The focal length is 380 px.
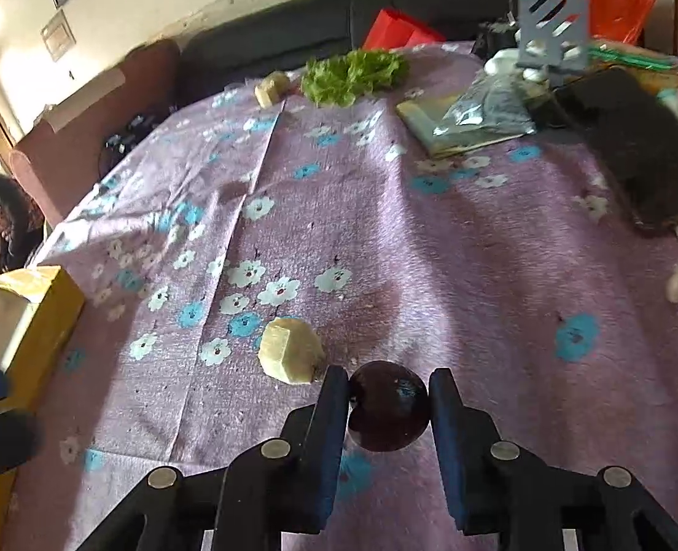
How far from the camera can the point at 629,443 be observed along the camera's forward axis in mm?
100

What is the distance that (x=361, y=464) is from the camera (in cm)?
14.1

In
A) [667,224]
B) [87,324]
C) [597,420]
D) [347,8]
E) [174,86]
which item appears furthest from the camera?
[174,86]

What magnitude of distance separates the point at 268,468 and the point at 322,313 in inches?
5.18

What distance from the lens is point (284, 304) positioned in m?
0.215

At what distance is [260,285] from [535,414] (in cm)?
17.3

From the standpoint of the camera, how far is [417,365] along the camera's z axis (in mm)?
160

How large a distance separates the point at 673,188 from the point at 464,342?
0.534 ft

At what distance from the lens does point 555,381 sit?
133 mm

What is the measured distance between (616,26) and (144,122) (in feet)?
5.541

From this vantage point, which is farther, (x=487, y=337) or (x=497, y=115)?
(x=497, y=115)

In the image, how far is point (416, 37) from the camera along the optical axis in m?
0.826

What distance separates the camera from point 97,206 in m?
0.456

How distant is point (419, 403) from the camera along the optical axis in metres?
0.108

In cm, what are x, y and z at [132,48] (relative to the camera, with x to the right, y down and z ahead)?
(-119.3, -124.6, 159.0)

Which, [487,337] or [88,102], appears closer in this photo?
[487,337]

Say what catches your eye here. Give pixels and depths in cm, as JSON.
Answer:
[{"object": "dark red plum", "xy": [390, 413], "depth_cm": 10.6}, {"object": "dark phone", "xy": [642, 152], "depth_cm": 17.5}, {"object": "grey stand", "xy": [553, 23], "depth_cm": 20.7}, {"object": "pale peeled fruit chunk", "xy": [292, 351], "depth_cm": 16.6}]

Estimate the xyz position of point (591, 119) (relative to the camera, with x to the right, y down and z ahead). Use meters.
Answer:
(0.181, -0.117, 0.214)
